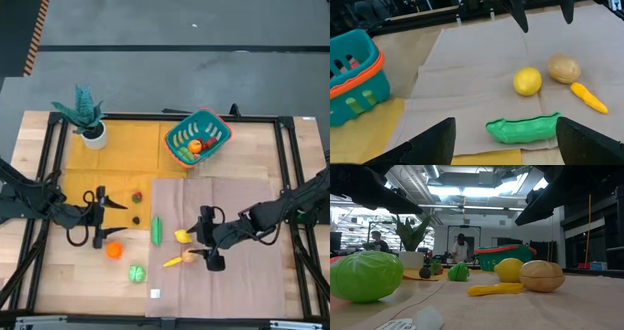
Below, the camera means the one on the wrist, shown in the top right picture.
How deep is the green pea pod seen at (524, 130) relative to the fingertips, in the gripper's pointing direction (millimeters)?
Approximately 112 millimeters
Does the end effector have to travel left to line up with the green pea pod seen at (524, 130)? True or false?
False
